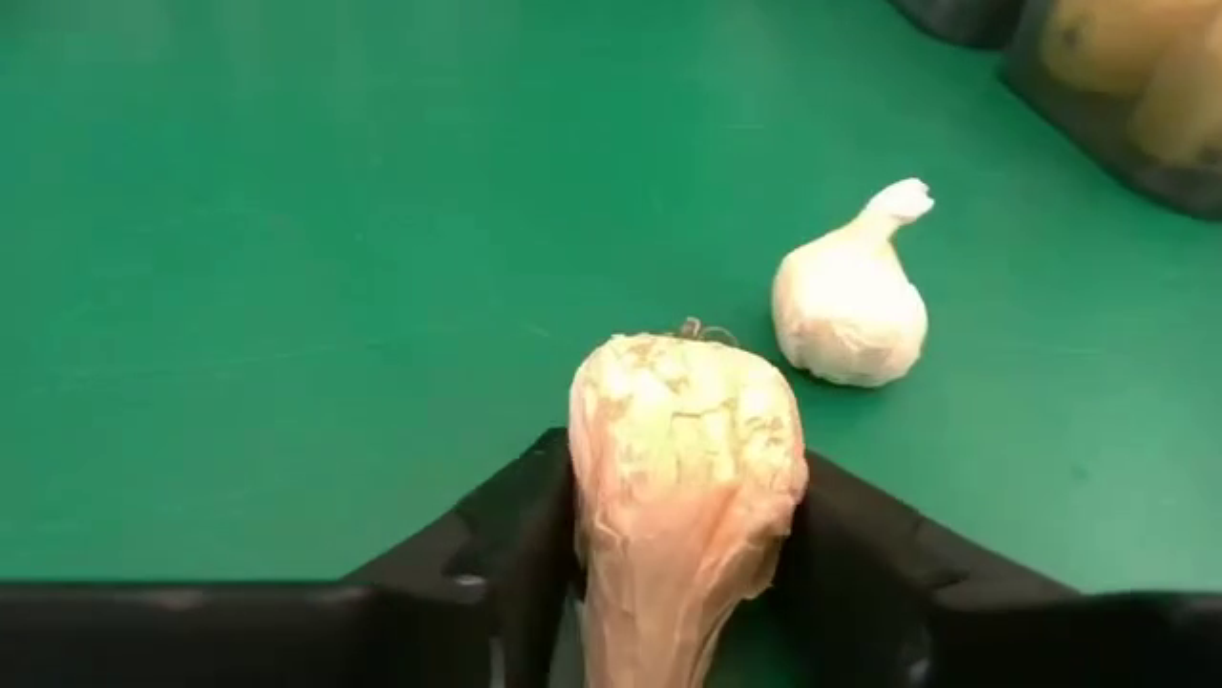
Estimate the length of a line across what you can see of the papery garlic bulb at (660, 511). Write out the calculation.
Real span ≈ 3.1 cm
Endpoints: (578, 517), (797, 502)
Span in the image = √((797 − 578)² + (517 − 502)²) = 220 px
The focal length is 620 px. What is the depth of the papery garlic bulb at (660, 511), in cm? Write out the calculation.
Distance from the camera = focal length × real span ÷ span in the image = 620 × 3.1 ÷ 220 = 8.7 cm
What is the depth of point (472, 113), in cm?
18.9
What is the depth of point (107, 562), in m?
0.088
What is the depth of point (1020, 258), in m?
0.165
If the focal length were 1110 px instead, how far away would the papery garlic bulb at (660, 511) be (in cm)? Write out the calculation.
Distance from the camera = focal length × real span ÷ span in the image = 1110 × 3.1 ÷ 220 = 15.6 cm
